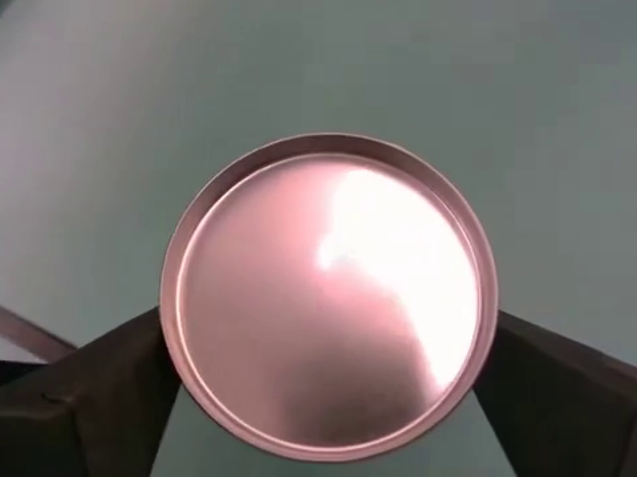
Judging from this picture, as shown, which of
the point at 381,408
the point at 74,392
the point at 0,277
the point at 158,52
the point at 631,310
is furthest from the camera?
the point at 158,52

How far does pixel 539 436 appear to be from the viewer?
8.0 centimetres

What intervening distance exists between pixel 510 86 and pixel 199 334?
188 millimetres

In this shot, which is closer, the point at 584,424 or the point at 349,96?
the point at 584,424

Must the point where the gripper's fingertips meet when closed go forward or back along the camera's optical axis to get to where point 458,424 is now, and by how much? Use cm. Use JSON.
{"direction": "forward", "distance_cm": 4.8}

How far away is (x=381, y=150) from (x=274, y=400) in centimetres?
5.6

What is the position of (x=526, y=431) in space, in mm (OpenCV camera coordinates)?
(39, 36, 83)

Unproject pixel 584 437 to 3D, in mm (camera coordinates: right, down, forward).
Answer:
(41, 31, 70)

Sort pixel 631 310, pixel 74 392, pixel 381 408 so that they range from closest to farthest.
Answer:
1. pixel 74 392
2. pixel 381 408
3. pixel 631 310

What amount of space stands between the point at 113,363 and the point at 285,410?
32 mm

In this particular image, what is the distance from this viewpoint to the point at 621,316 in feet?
0.546

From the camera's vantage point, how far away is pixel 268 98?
0.707 feet

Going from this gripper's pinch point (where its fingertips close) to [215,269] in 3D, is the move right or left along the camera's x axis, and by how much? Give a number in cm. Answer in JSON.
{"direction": "left", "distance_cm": 2.3}

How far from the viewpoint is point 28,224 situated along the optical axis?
20.3cm

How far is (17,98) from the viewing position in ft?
0.760

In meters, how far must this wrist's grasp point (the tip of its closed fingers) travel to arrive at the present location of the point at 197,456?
0.096

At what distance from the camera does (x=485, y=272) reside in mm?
86

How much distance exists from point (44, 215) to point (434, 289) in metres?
0.199

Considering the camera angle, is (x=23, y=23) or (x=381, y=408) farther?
(x=23, y=23)

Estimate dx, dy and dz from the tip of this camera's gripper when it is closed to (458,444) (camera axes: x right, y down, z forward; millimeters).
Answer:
(48, 54, 46)

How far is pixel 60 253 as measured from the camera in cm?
19.6

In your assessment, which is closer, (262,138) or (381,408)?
(381,408)

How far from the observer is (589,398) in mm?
69

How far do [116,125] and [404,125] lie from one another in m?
0.147

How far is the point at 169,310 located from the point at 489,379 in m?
0.069

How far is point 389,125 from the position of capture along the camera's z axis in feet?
0.669

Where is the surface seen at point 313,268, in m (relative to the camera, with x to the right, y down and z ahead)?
(-0.001, 0.006, 0.088)
